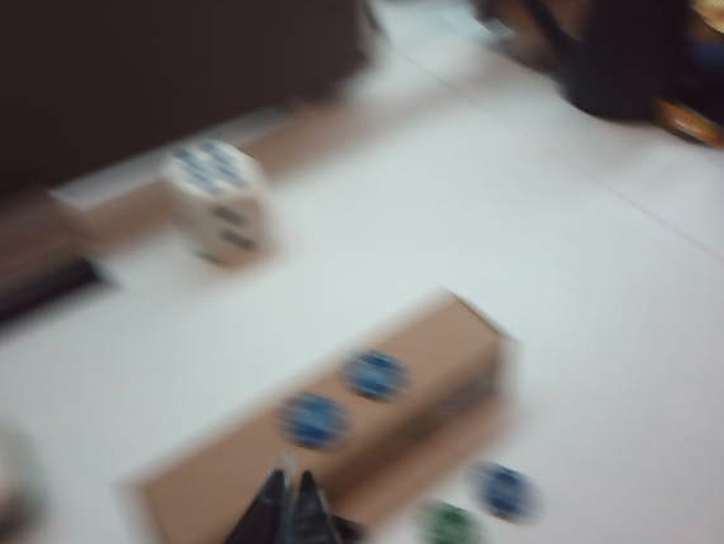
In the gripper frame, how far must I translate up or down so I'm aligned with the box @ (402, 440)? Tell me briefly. Move 230 millimetres down.
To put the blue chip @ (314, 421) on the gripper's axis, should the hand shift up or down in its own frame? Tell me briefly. It's down in the gripper's frame.
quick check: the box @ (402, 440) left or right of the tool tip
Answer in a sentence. Compared with the jaws, the box @ (402, 440) is off to the right.
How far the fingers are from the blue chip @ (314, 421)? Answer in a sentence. The blue chip @ (314, 421) is located 317 millimetres from the end effector's fingertips.
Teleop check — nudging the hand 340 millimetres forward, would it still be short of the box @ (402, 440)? No
